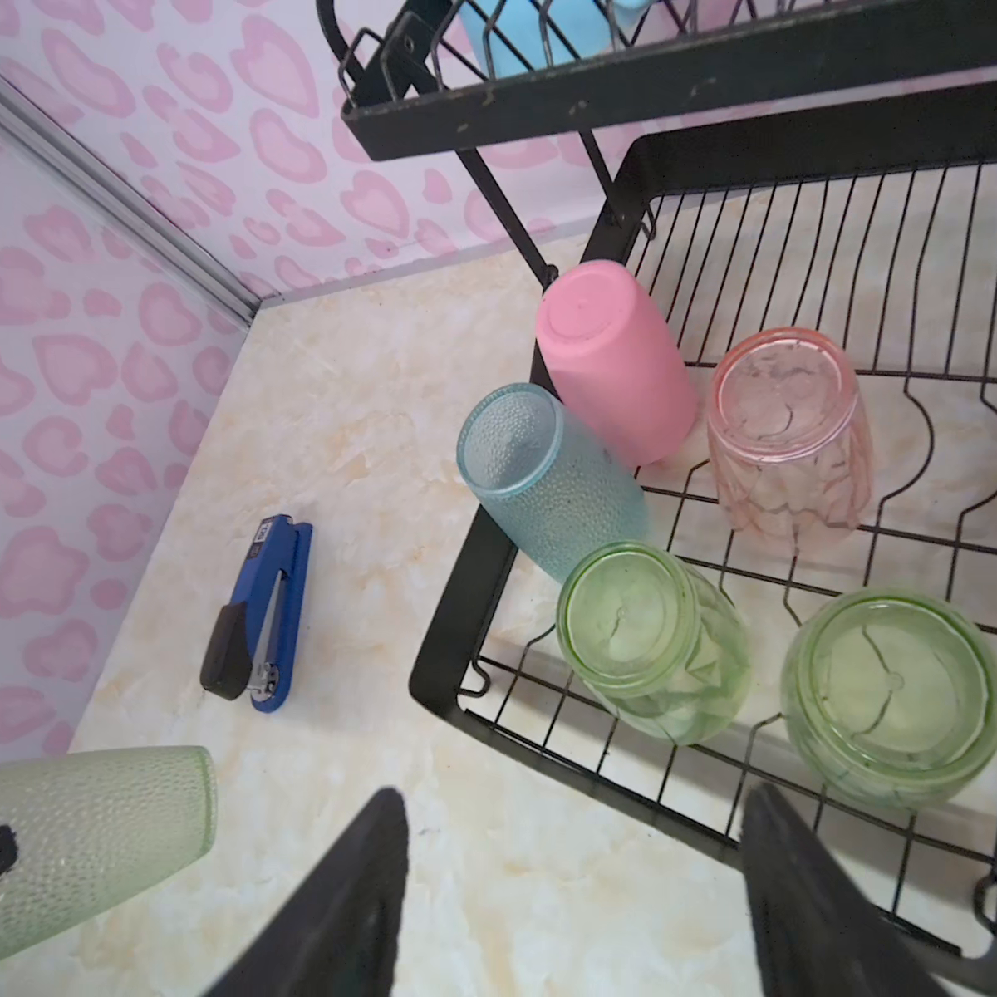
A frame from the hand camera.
The off-center distance of the pink tumbler @ (616, 362) from the gripper centerline is 2.8 centimetres right.
The off-center distance of the pinkish ribbed cup @ (789, 433) from the gripper centerline is 9.7 centimetres right.
The off-center distance of the blue stapler @ (263, 617) from the gripper centerline is 24.1 centimetres left.
